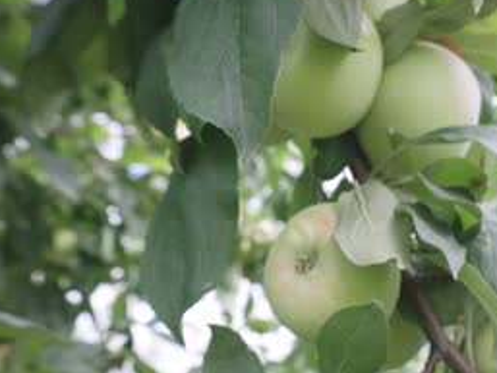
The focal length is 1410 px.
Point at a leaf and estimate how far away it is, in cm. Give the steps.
Location: (192, 230)
Edge pixels: (165, 323), (219, 136)
Size in the image = √((219 − 165)² + (323 − 136)²) = 195 px
Real size ≈ 9.1 cm
Depth = focal length × real size ÷ size in the image = 1410 × 9.1 ÷ 195 = 65.8 cm
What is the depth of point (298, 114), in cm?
66.9
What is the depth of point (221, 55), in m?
0.61
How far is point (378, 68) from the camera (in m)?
0.68
